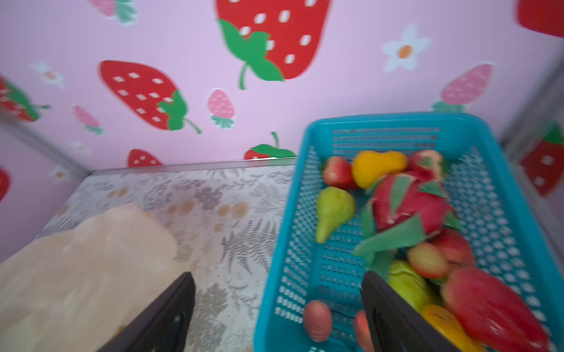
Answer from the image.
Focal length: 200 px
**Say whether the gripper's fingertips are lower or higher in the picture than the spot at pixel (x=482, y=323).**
higher

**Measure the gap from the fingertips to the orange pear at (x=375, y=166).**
287 mm

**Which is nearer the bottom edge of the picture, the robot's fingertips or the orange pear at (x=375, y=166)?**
the robot's fingertips

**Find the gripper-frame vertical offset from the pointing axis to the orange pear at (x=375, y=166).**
down by 51 mm

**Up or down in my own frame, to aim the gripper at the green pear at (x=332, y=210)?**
down

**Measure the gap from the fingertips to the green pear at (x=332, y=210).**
234 mm

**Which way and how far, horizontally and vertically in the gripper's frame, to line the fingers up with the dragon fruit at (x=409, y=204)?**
right by 169 mm, down by 61 mm

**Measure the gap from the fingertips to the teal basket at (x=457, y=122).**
359 mm

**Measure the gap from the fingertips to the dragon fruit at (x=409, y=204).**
230 mm

